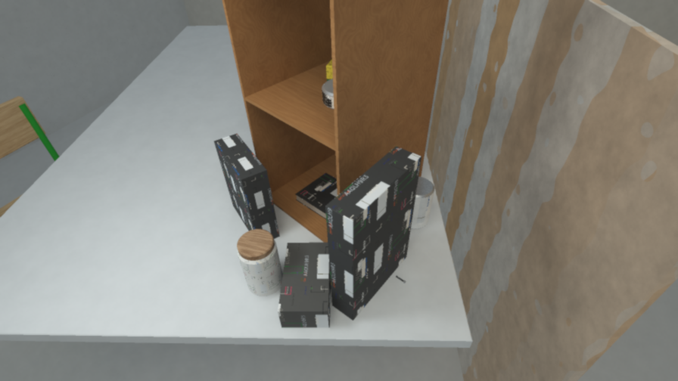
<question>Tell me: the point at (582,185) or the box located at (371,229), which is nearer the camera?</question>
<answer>box located at (371,229)</answer>
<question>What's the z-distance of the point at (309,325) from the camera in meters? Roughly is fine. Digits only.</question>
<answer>0.72</answer>
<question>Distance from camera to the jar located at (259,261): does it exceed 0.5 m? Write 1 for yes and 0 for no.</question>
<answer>1</answer>
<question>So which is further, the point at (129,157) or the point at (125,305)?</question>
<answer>point at (129,157)</answer>
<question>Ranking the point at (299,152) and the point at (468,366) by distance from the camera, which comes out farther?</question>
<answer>point at (468,366)</answer>
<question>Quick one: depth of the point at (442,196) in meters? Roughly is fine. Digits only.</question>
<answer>1.87</answer>
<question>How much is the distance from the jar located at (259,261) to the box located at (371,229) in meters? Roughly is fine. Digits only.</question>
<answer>0.23</answer>
